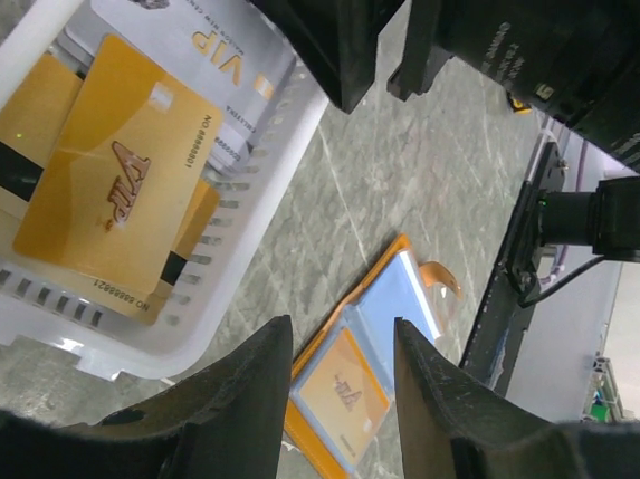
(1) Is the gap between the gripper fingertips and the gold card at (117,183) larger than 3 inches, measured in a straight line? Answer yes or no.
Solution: yes
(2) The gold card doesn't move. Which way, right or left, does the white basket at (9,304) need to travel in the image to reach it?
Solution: right
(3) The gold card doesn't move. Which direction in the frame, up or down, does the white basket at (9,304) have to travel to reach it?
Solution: up
